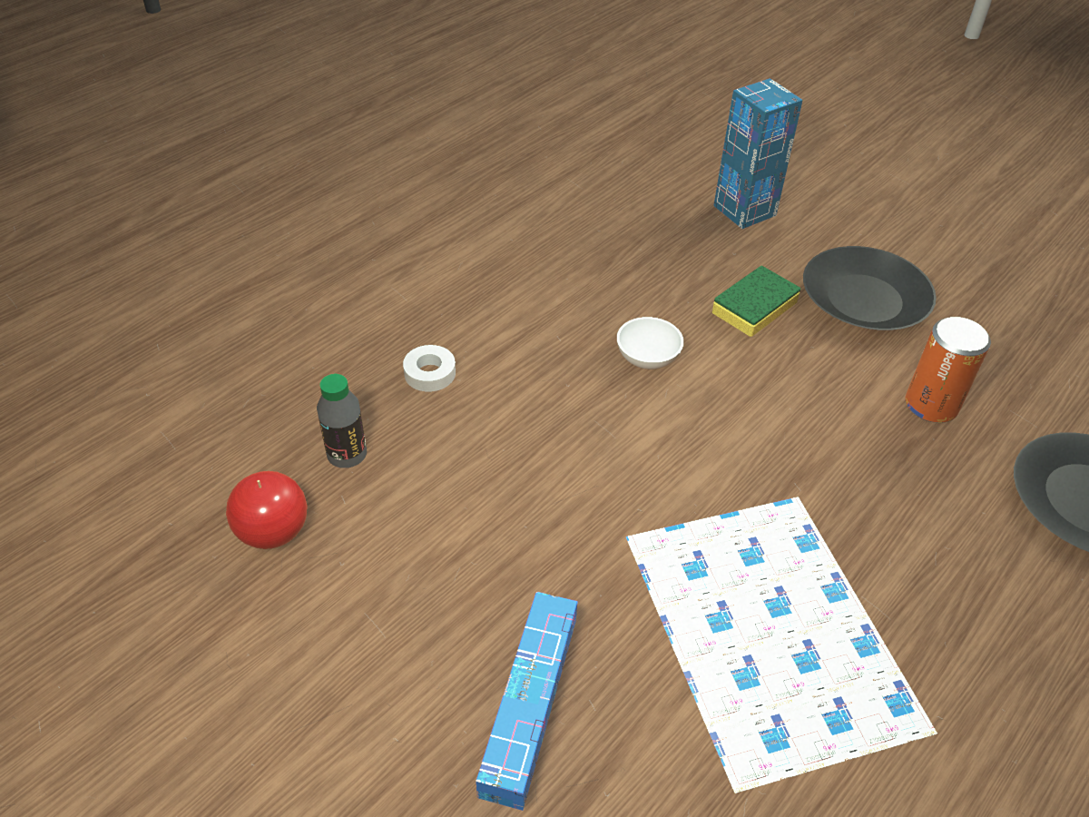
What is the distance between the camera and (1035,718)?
0.966 m

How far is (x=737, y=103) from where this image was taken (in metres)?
1.399

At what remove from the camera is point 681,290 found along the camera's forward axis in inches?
54.97

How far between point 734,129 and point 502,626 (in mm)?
804

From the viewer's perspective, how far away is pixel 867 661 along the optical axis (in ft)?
3.295

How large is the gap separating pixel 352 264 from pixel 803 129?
810 millimetres

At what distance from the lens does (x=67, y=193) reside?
5.004 feet

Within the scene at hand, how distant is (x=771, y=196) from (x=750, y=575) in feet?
2.148

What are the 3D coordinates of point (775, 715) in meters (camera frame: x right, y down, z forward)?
(0.222, 0.296, 0.962)

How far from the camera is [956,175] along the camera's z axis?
1.608m

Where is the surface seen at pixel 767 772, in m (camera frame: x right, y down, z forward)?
(0.206, 0.336, 0.924)

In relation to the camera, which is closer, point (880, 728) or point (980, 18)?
point (880, 728)

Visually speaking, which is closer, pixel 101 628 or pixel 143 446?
pixel 101 628

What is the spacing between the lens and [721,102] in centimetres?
175.2

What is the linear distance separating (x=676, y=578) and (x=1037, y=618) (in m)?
0.377

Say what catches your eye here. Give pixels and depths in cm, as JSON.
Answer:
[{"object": "sponge", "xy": [756, 300], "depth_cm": 134.3}, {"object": "plate", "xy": [869, 288], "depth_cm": 140.2}]

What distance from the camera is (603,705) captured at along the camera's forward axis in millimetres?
966

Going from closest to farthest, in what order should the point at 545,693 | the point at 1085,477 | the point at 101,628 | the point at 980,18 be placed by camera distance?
the point at 545,693, the point at 101,628, the point at 1085,477, the point at 980,18
